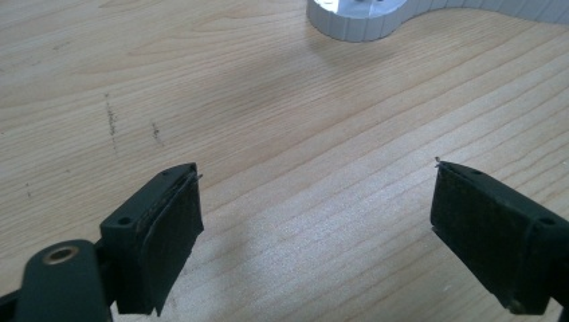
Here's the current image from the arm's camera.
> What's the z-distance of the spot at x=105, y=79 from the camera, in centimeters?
16.5cm.
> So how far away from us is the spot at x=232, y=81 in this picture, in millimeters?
159mm.
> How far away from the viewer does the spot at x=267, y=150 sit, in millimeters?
139mm.
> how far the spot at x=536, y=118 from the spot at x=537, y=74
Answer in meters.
0.029m.
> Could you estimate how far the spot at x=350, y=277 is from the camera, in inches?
4.4in.
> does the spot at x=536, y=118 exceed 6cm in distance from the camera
Yep.
